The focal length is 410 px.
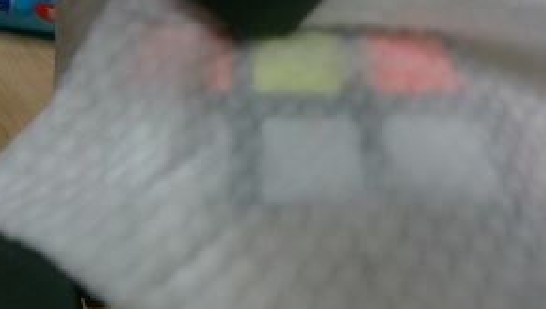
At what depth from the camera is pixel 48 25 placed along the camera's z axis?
0.758ft

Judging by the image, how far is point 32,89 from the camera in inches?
8.54

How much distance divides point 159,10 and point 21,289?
0.146 feet

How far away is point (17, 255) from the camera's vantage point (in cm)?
6.1

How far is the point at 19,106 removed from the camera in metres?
0.21

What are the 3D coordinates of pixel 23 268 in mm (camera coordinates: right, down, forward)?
(-38, 17, 60)

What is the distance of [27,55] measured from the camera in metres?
0.23

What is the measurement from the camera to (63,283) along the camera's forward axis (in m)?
0.06

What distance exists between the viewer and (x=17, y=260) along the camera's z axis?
0.198ft

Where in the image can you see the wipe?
(217,243)

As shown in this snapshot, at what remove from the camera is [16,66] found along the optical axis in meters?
0.23

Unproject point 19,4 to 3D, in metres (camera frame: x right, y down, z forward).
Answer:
(-0.146, -0.086, 0.219)
